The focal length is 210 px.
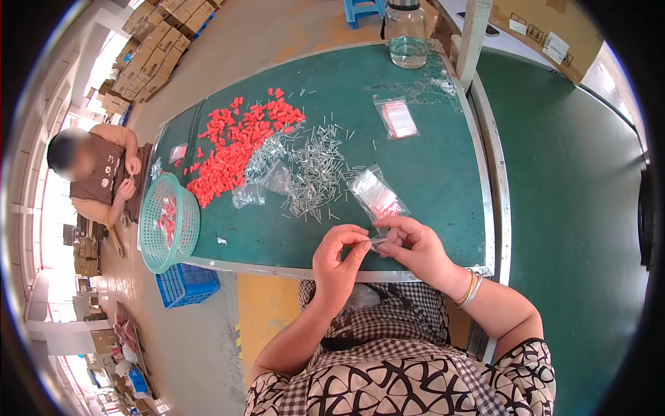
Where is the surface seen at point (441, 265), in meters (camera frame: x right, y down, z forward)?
(0.150, 0.066, 0.260)

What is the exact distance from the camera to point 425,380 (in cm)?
16.0

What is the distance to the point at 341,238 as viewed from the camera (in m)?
0.274

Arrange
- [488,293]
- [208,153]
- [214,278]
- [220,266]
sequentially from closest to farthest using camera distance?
[488,293]
[220,266]
[208,153]
[214,278]

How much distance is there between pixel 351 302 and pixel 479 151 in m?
0.424

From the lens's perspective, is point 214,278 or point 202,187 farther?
point 214,278

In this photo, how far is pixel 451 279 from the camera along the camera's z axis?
0.835ft

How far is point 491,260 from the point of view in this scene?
0.967 feet

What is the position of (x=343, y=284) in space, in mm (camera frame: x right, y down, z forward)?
(15, 88, 272)

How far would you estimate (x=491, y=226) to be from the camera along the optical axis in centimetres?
30.1

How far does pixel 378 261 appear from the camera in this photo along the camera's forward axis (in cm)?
34.9

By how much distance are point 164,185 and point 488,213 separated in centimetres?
81.3

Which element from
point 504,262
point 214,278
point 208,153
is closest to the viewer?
point 504,262

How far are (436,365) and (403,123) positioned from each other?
1.267 ft

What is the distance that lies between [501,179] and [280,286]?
4.101 feet

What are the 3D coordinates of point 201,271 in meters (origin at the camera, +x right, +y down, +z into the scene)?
(-1.003, 0.419, 1.378)

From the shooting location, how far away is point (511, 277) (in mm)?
271

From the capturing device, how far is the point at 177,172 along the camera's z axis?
0.572 metres

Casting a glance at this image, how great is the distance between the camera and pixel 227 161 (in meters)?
0.472

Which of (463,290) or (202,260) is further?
(202,260)

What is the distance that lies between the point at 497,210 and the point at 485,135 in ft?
0.516

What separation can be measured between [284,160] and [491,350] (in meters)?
0.578

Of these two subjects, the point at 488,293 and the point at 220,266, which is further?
the point at 220,266
